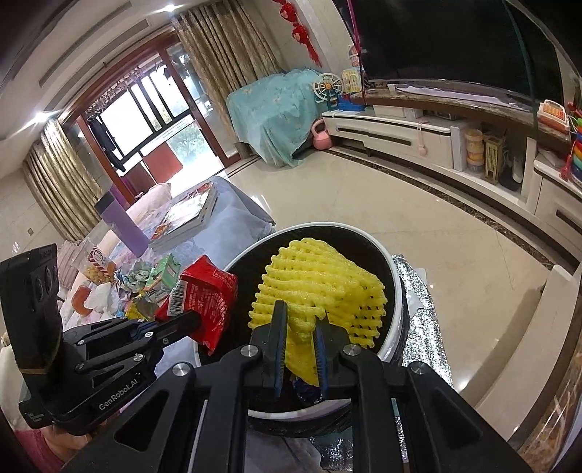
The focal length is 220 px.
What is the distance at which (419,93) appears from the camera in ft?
2.319

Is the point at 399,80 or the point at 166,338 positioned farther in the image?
the point at 399,80

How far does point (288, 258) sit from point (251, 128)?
1.870m

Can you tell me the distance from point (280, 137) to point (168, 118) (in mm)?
2615

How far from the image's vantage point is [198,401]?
0.060 meters

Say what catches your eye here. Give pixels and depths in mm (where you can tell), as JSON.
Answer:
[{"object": "yellow foam fruit net", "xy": [320, 281]}, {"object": "purple bottle", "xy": [122, 225], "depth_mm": 420}, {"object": "red wrapper", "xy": [203, 299], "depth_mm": 167}]

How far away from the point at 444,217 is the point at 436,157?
0.302 m

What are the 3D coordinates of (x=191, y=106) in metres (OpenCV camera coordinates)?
(-1.163, -1.602, 1.936)

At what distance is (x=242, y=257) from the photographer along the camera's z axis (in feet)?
0.799

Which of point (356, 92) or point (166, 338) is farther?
point (356, 92)

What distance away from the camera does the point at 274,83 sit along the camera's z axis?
5.051ft

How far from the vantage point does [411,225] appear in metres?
0.784

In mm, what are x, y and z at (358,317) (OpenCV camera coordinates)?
(37, 41, 123)

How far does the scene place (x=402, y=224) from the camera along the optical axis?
808 mm

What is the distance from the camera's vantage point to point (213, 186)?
19.05 inches

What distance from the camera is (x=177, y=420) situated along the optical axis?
0.043 m

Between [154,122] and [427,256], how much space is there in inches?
154.95

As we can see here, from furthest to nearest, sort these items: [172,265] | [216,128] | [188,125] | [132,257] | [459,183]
[188,125] > [216,128] > [459,183] > [132,257] > [172,265]
